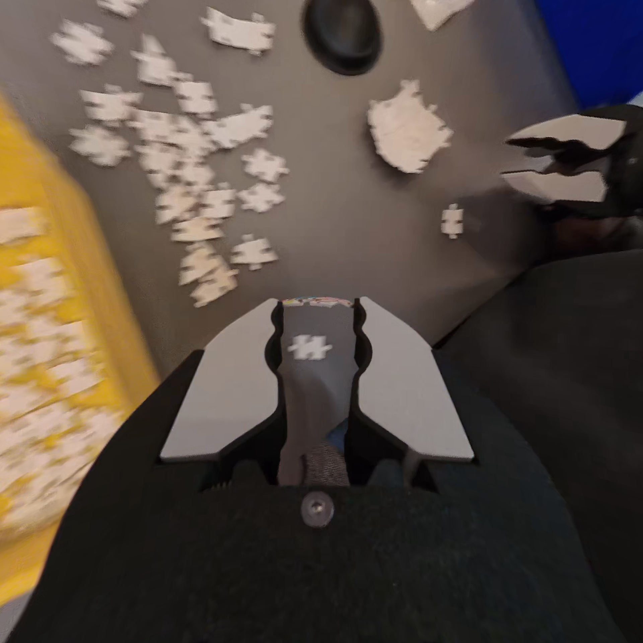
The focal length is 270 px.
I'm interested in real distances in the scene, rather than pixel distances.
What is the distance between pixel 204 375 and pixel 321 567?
0.191 ft

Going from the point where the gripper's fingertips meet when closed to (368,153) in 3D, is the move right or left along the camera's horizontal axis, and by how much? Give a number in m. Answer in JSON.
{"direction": "right", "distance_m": 0.054}

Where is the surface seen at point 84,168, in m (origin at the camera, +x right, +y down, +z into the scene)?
(-0.208, -0.134, 0.237)

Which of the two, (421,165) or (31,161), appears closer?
(31,161)

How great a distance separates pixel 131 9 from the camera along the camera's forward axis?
24.3cm

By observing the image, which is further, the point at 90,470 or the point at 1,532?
the point at 1,532

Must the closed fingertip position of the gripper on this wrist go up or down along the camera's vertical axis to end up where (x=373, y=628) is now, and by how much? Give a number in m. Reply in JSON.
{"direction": "down", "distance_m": 0.052}

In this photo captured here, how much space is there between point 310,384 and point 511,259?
311mm

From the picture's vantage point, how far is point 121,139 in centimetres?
24.4

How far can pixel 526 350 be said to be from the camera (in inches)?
10.75

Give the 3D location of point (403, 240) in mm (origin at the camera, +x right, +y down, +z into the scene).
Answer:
(96, -95, 318)

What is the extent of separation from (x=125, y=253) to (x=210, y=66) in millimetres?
199

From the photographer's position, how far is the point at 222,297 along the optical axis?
26.8cm

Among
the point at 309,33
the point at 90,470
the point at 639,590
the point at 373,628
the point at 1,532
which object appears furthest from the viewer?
the point at 309,33

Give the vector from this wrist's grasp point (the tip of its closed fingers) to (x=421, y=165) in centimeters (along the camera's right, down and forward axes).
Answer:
(11.4, -16.6, 16.1)

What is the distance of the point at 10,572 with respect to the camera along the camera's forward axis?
0.641 feet

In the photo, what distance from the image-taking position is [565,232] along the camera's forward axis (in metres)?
0.34

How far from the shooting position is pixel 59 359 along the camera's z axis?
0.755 feet

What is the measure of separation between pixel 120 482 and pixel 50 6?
0.40 meters

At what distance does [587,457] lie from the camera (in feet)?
0.64

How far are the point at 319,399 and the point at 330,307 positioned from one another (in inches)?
3.98

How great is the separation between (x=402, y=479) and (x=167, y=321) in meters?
0.26

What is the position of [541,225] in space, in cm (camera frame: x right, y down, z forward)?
(30.1, -13.2, 36.9)

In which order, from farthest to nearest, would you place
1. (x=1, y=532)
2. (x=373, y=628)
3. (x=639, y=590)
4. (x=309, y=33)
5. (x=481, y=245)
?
(x=481, y=245) → (x=309, y=33) → (x=1, y=532) → (x=639, y=590) → (x=373, y=628)

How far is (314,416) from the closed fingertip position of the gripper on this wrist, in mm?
190

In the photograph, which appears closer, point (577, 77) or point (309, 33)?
point (309, 33)

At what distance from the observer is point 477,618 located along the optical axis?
0.04 metres
